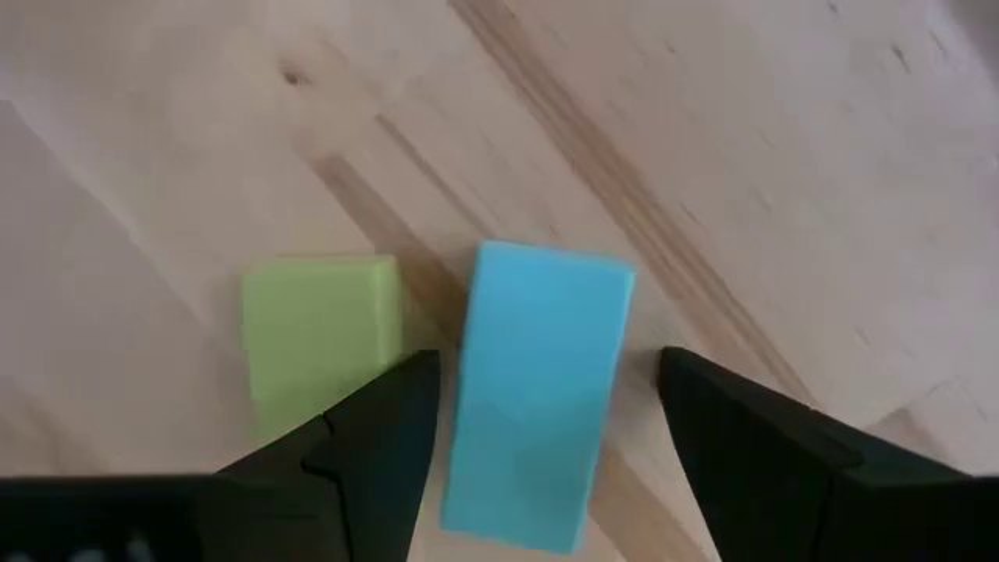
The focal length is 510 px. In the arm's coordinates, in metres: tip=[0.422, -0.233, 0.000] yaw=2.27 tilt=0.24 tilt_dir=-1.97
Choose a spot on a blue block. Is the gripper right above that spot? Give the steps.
Blue block: at (534, 395)
Where the gripper would land: (558, 368)
Offset right in the image ≈ -0.005 m
Offset up in the image ≈ -0.001 m
Image right, in the arm's axes = (cos(yaw), sin(yaw)) = (cos(2.27), sin(2.27)) = (-0.644, 0.765)
Image up, in the arm's axes = (-sin(yaw), cos(yaw)) = (-0.765, -0.644)
Move = offset right × image right + offset up × image up = -0.005 × (-0.644, 0.765) + (-0.001) × (-0.765, -0.644) = (0.004, -0.003) m
New position = tip + move = (0.422, -0.233) + (0.004, -0.003) = (0.426, -0.236) m
Distance to move = √(0.004² + (-0.003)²) = 0.005 m
Lined up (within 0.02 m)? 0.005 < 0.02, so yes
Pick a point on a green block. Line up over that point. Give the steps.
Green block: at (320, 334)
Where the gripper would land: (558, 368)
Offset right in the image ≈ -0.047 m
Offset up in the image ≈ 0.009 m
Image right, in the arm's axes = (cos(yaw), sin(yaw)) = (cos(2.27), sin(2.27)) = (-0.644, 0.765)
Image up, in the arm's axes = (-sin(yaw), cos(yaw)) = (-0.765, -0.644)
Move = offset right × image right + offset up × image up = -0.047 × (-0.644, 0.765) + 0.009 × (-0.765, -0.644) = (0.023, -0.042) m
New position = tip + move = (0.422, -0.233) + (0.023, -0.042) = (0.445, -0.275) m
Distance to move = √(0.023² + (-0.042)²) = 0.048 m
Lined up to begin with (within 0.02 m)? 0.048 ≥ 0.02, so no
